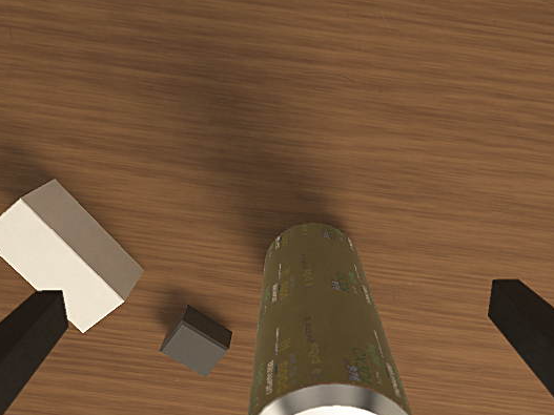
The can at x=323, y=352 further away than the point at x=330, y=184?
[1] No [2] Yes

1

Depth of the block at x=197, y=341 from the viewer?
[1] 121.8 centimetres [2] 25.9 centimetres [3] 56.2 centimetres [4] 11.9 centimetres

2

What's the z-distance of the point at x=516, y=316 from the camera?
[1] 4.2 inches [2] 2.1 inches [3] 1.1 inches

1

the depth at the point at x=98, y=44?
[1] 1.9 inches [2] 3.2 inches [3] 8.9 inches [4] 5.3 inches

3

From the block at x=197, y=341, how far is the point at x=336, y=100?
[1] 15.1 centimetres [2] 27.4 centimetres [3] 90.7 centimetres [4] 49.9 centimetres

1

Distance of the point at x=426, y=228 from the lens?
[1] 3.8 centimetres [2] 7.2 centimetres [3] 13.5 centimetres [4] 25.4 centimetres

4

